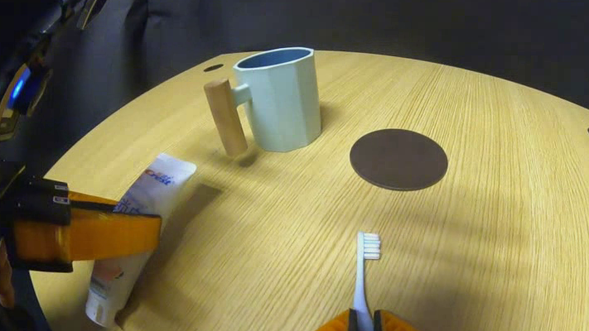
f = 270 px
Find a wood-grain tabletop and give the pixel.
(532,244)
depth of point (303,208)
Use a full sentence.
The image puts point (303,208) at a depth of 201mm.
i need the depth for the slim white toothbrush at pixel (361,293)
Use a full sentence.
Looking through the camera, the slim white toothbrush at pixel (361,293) is about 133mm away.
